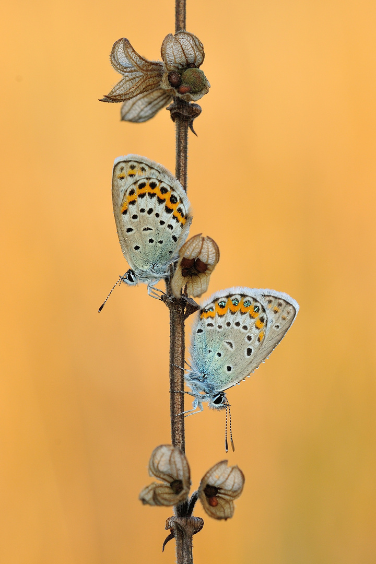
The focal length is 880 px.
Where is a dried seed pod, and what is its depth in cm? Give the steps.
Pixel: (157, 76)
Opposite edges: (101, 101), (203, 56)
Apparent size = √((203 - 101)² + (101 - 56)²) = 111 px
Real size ≈ 1.1 cm
Depth = focal length · real size / apparent size = 880 · 1.1 / 111 = 8.7 cm
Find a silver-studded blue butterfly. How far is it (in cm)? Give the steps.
Pixel: (148, 218)
Opposite edges: (142, 156), (151, 294)
Apparent size = √((151 - 142)² + (294 - 156)²) = 138 px
Real size ≈ 1.4 cm
Depth = focal length · real size / apparent size = 880 · 1.4 / 138 = 8.9 cm
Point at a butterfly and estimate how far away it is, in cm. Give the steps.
Pixel: (234, 339)
Opposite edges: (186, 411), (274, 290)
Apparent size = √((274 - 186)² + (411 - 290)²) = 150 px
Real size ≈ 1.6 cm
Depth = focal length · real size / apparent size = 880 · 1.6 / 150 = 9.4 cm
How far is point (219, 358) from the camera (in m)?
0.093
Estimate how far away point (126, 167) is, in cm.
9.0
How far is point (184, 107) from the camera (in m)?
0.087
